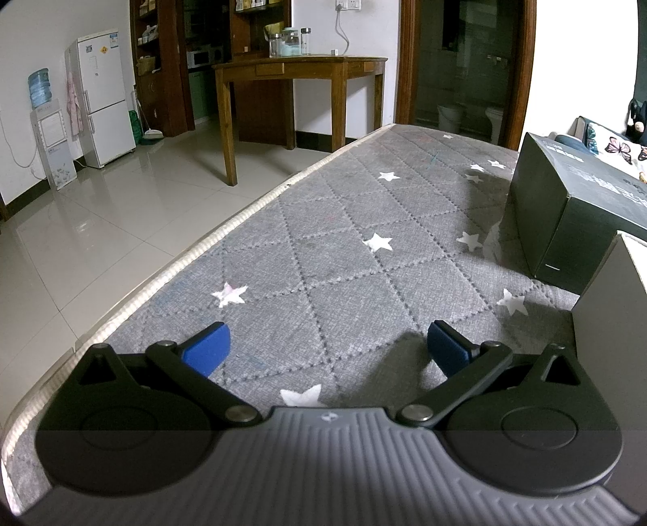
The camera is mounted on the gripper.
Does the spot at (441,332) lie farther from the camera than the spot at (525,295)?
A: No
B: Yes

A

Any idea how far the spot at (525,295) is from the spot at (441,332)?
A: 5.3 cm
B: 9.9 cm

B

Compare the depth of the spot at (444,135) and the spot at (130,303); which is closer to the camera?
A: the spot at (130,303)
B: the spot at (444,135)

A

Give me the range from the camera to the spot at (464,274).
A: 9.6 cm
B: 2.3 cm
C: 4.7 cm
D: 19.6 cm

D

